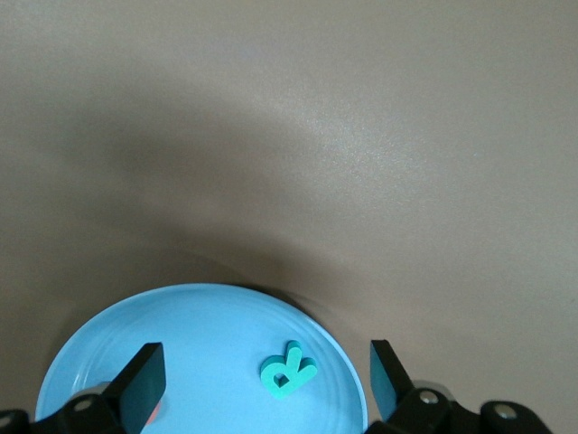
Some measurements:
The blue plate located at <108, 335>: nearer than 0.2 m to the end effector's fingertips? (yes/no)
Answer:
Yes.
